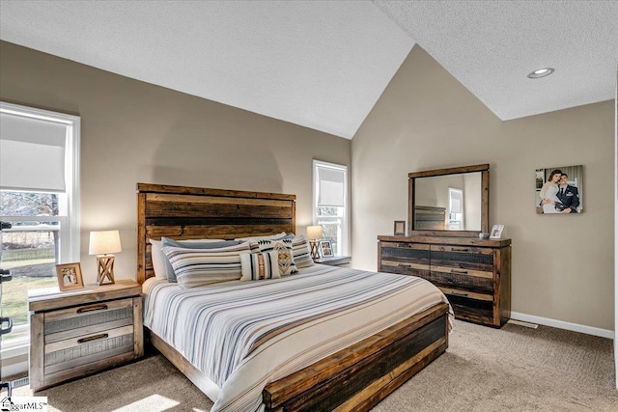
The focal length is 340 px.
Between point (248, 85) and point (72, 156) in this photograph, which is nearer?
point (72, 156)

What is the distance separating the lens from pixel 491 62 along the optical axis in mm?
2588

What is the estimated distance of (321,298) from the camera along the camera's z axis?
2406 mm

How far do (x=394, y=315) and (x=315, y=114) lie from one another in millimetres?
3239

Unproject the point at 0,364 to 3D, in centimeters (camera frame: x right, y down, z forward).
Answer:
(-232, 119, 253)

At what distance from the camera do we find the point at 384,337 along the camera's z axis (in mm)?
2217

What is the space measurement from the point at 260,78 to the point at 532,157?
3.27 metres

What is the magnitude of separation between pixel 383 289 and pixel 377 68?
3289 millimetres

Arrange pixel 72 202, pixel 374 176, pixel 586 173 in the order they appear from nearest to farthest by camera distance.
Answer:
pixel 72 202, pixel 586 173, pixel 374 176

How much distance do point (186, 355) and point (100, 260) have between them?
4.29 feet

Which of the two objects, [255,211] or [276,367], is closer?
[276,367]

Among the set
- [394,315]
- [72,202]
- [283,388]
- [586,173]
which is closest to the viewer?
[283,388]

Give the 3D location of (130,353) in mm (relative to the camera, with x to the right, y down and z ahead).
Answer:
(-1478, 1226, 2787)

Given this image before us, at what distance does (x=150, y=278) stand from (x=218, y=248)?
76cm

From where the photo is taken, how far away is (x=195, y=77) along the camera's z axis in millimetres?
3568

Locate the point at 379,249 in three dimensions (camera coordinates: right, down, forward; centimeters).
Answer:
(98, 60, 466)

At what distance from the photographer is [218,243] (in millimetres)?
3357

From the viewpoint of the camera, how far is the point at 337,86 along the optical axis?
15.0 ft

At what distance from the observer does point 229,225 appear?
154 inches

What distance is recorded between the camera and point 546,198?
12.3 feet

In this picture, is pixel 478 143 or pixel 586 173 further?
pixel 478 143

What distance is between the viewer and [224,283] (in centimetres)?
291

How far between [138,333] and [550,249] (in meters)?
4.27
